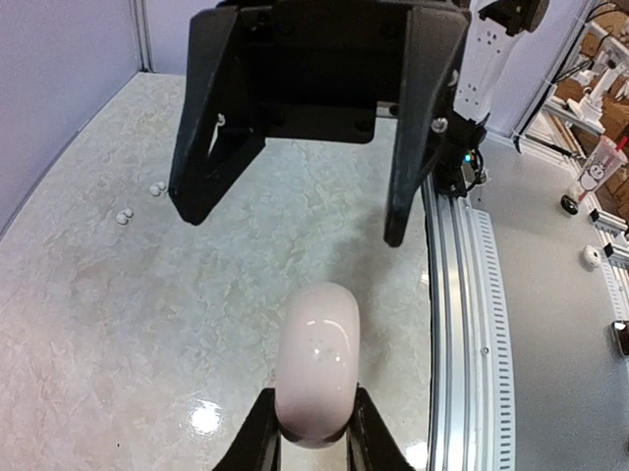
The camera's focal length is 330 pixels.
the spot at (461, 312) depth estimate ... 0.45 metres
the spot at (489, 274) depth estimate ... 0.50 metres
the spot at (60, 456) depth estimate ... 0.25 metres
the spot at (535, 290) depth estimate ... 0.49 metres
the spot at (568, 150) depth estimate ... 0.84 metres
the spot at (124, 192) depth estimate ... 0.49 metres
